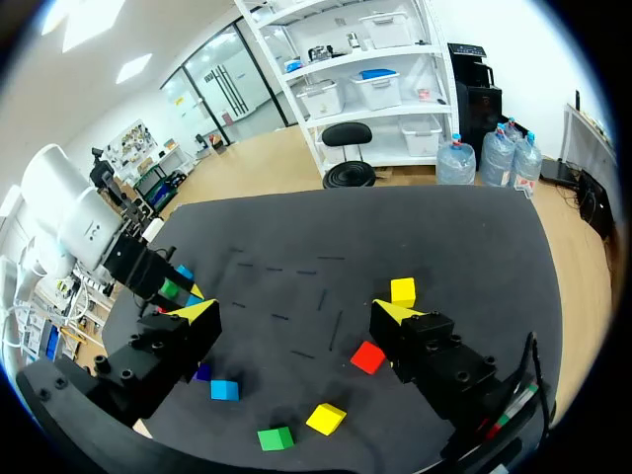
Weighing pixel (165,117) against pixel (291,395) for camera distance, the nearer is pixel (291,395).
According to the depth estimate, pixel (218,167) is 3.47 metres from the camera.
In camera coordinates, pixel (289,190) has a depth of 2.00 metres.
